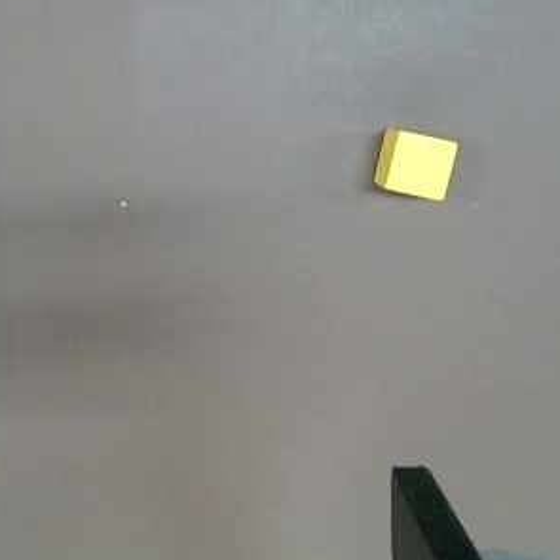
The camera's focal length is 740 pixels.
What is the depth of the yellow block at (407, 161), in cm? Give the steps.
Real size ≈ 5.8 cm
Endpoints: (381, 156), (451, 172)
Size in pixels = √((451 - 381)² + (172 - 156)²) = 72 px
Depth = focal length · real size / size in pixels = 740 · 5.8 / 72 = 59.6 cm
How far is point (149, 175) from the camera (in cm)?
64.7
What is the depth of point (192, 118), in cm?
64.0
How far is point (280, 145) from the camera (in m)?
0.644
